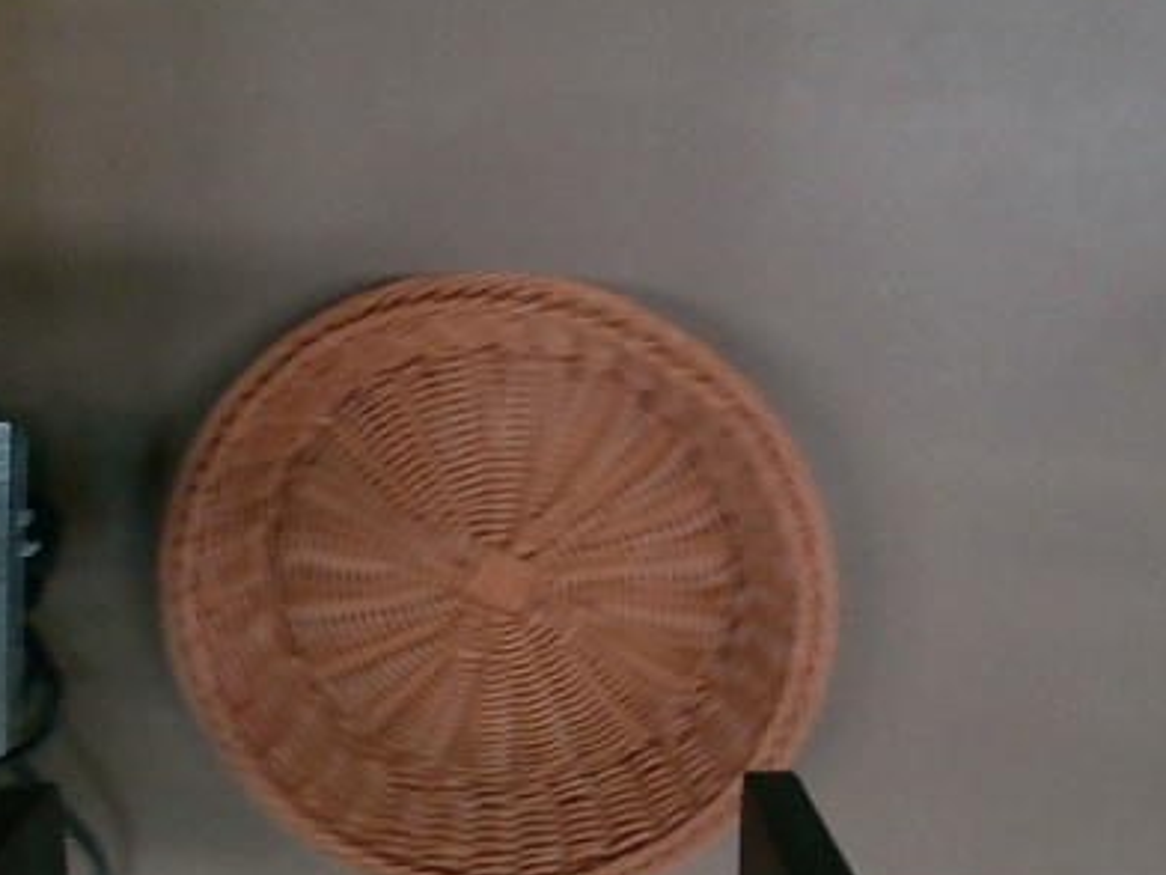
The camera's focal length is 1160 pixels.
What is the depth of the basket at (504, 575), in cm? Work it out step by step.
True span ≈ 29.0 cm
Edges: (165, 590), (834, 590)
Span in the image = 834 − 165 = 669 px
Depth = focal length × true span / span in the image = 1160 × 29.0 / 669 = 50.3 cm
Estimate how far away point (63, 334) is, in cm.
53.9
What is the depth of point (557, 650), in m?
0.547
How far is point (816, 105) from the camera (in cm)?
49.5
